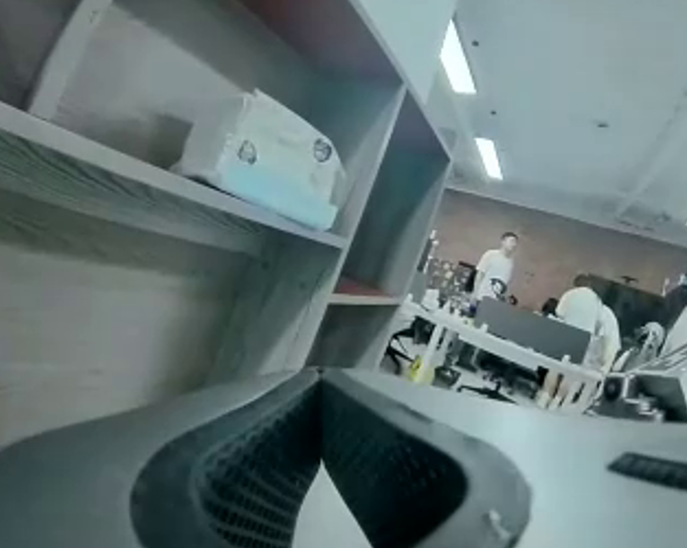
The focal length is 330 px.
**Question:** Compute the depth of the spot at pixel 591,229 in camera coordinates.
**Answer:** It's about 167.7 inches away.

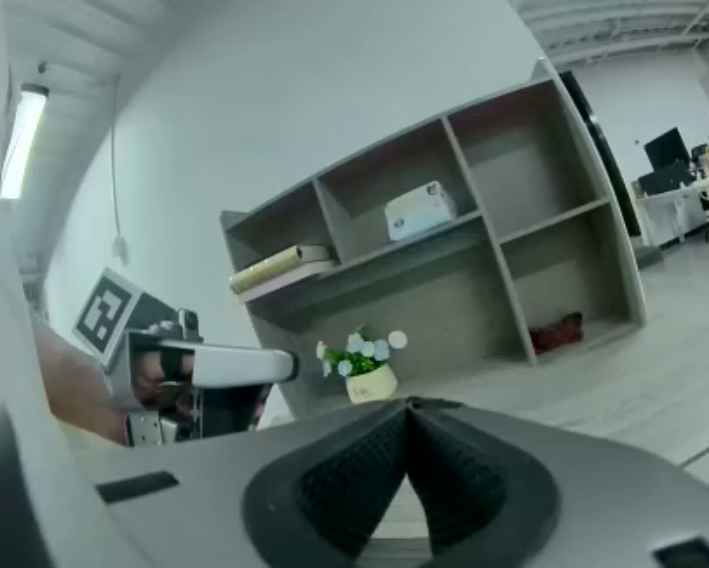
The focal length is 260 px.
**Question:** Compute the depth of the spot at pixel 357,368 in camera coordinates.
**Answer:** It's about 24.8 inches away.

